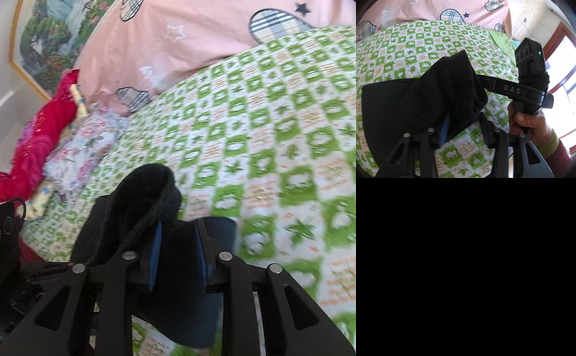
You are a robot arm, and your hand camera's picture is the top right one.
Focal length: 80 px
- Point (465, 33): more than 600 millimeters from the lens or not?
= Nope.
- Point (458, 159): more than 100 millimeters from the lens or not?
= Yep.
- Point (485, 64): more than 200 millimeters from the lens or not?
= Yep.
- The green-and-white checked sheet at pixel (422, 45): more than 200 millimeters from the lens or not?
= Yep.
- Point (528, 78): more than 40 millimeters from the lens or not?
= Yep.
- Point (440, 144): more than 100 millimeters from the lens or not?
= Nope.
